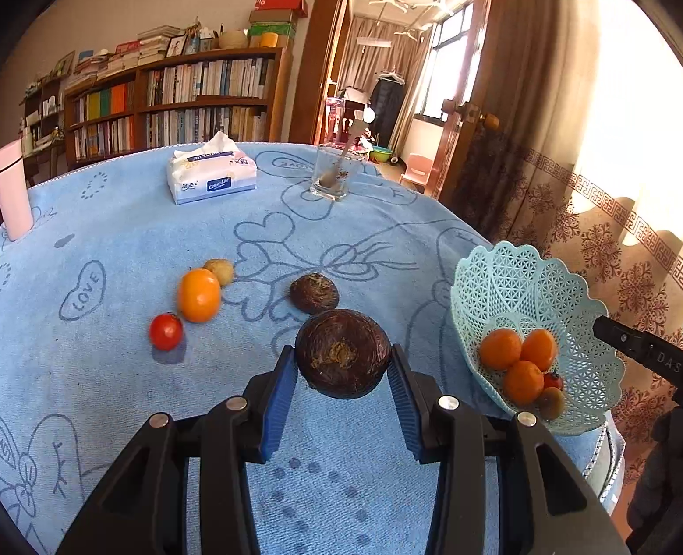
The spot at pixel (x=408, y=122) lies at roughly 385cm from the camera.
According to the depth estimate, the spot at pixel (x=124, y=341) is 15cm from the camera.
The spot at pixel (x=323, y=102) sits 130cm from the camera.
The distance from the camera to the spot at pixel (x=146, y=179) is 34cm.
